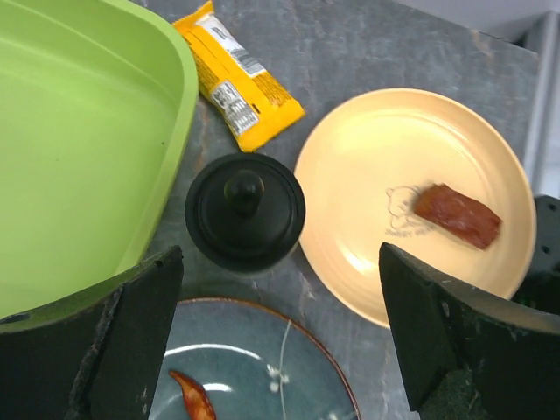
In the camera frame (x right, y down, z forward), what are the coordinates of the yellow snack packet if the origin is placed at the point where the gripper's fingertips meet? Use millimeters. (-21, -104, 137)
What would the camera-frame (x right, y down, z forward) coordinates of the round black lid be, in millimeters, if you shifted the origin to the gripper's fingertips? (-15, -23, 0)
